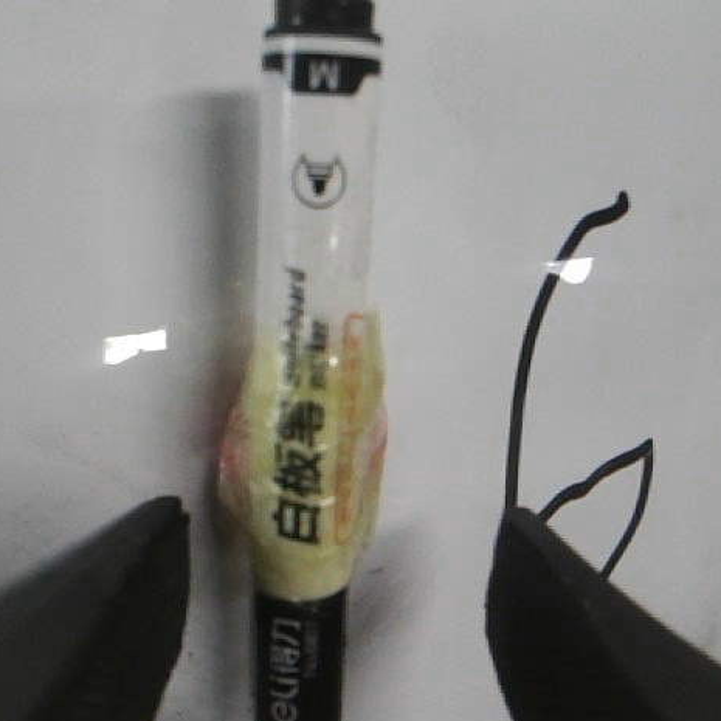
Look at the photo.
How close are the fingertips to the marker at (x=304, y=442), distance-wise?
23 mm
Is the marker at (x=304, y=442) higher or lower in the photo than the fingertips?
higher
